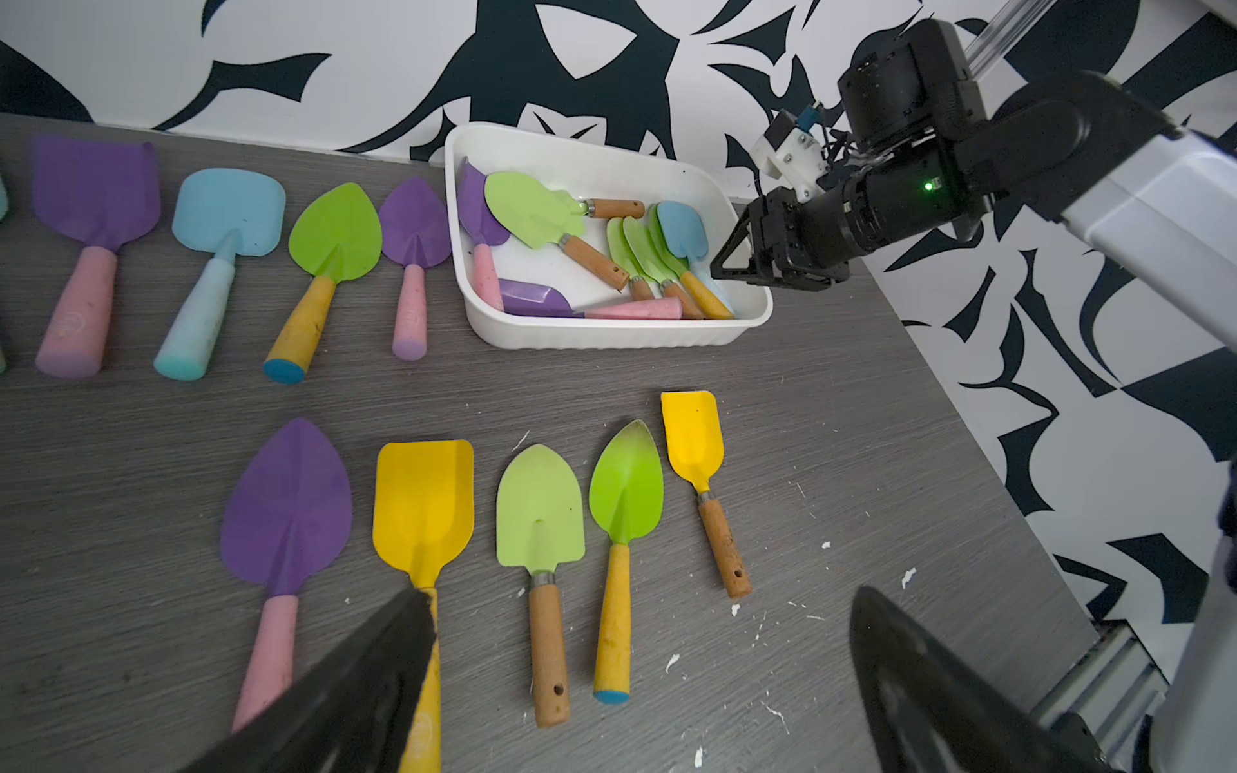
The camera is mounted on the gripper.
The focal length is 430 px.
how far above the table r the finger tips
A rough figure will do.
roughly 27 centimetres
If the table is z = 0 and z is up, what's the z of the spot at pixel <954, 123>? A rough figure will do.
roughly 31 centimetres
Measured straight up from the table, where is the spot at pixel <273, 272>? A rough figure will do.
roughly 0 centimetres
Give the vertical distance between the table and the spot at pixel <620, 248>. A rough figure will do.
roughly 2 centimetres
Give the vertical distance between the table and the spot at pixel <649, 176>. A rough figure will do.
roughly 5 centimetres
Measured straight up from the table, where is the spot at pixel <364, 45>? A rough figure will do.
roughly 9 centimetres
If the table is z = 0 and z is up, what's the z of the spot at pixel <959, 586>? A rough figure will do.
roughly 0 centimetres
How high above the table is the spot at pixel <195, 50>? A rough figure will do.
roughly 6 centimetres
